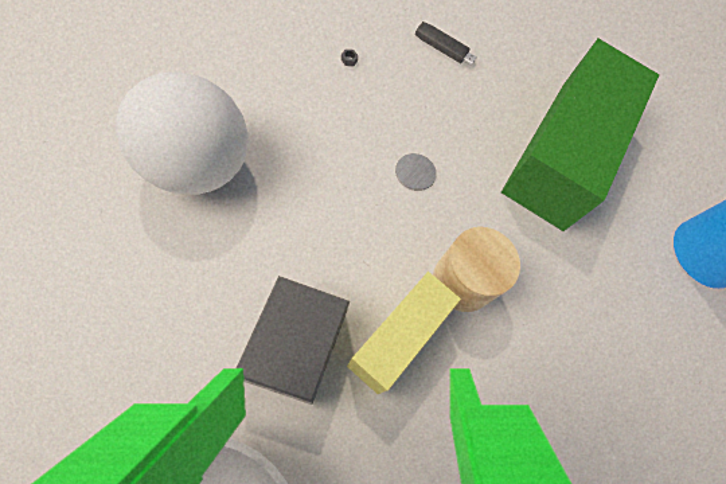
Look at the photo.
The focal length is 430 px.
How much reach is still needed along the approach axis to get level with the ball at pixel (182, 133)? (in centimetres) Roughly 5.3 centimetres.
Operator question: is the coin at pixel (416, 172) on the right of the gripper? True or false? True.
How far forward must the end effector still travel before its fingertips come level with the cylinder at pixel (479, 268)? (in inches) Roughly 2.8 inches.
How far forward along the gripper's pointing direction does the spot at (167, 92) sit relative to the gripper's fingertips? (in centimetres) Roughly 5.5 centimetres.
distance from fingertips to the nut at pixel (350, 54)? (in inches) Roughly 8.7 inches.
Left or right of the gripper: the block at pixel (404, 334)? Right.
